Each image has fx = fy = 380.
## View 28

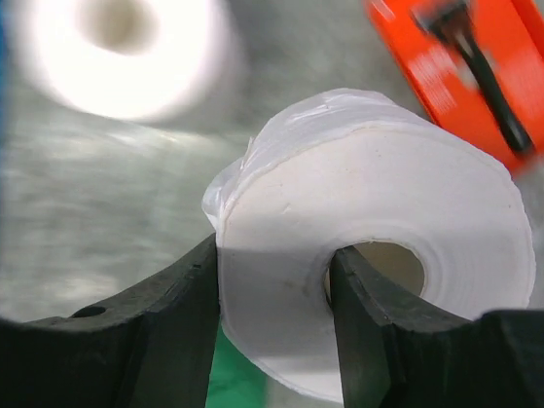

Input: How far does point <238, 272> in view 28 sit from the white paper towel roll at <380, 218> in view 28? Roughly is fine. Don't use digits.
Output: Forty-nine millimetres
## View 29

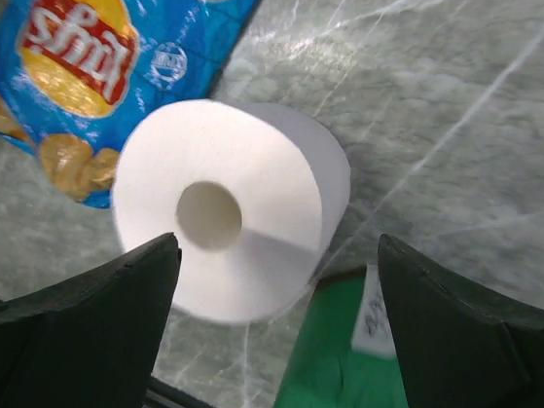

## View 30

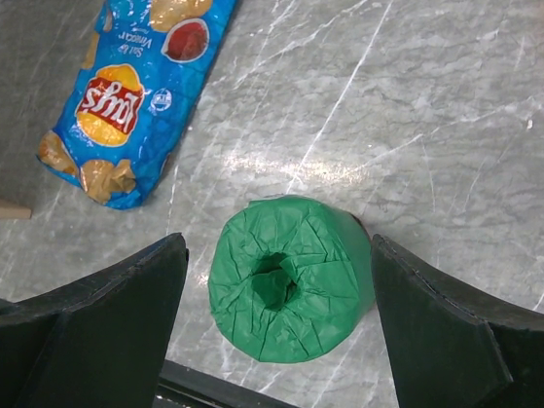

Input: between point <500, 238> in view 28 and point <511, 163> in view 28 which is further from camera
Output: Point <511, 163> in view 28
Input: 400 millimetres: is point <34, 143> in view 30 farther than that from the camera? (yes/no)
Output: Yes
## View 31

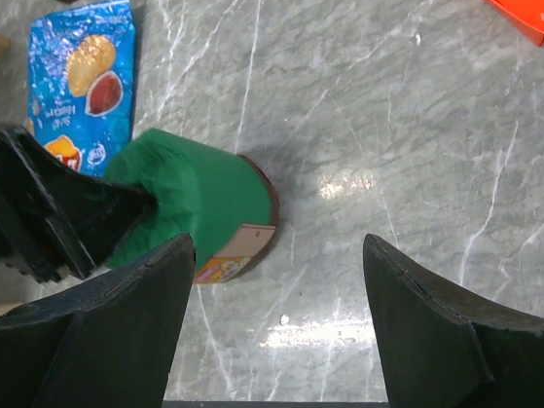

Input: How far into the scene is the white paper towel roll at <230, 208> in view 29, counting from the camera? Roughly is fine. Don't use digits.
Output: One hundred eighty-one millimetres
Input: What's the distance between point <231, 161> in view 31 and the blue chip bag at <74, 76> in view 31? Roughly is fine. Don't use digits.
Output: Two hundred eighty-nine millimetres
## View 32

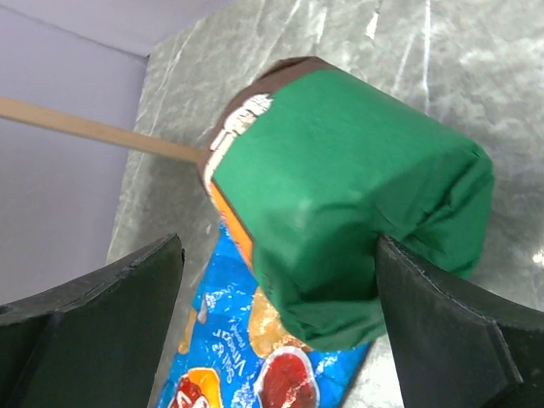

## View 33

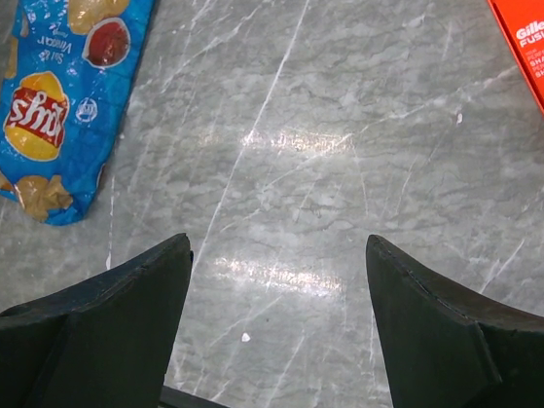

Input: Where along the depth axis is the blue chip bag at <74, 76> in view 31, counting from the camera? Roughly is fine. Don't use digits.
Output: Four hundred seventy millimetres
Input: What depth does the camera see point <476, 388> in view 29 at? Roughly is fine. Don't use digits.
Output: Sixty-eight millimetres
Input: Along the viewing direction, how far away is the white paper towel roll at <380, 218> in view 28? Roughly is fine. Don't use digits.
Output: One hundred seventeen millimetres
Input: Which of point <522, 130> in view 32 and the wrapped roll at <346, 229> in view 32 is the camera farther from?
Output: Point <522, 130> in view 32
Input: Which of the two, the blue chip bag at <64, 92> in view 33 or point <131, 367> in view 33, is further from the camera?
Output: The blue chip bag at <64, 92> in view 33
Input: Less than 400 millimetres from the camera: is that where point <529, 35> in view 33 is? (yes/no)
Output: Yes
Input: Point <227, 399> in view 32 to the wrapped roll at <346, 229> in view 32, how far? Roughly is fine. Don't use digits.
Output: Two hundred twenty-three millimetres
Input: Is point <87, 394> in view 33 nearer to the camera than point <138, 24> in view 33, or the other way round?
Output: Point <87, 394> in view 33
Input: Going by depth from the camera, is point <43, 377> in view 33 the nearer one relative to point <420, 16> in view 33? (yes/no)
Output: Yes
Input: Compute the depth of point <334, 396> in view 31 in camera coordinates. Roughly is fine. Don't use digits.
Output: Three hundred twenty-five millimetres
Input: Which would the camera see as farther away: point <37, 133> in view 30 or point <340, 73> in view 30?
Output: Point <37, 133> in view 30
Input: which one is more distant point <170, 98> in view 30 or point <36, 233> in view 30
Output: Point <36, 233> in view 30
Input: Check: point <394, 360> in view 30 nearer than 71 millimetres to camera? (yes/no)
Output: No
